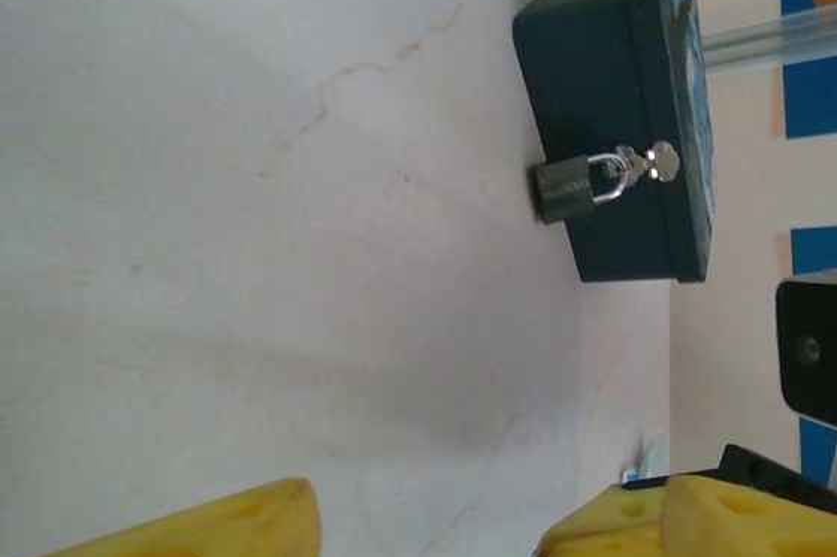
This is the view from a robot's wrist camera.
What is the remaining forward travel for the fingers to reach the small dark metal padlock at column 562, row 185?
The small dark metal padlock at column 562, row 185 is 8.8 inches ahead.
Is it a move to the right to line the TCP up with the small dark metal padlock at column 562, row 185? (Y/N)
Y
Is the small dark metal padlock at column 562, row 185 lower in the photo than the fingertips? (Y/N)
N.
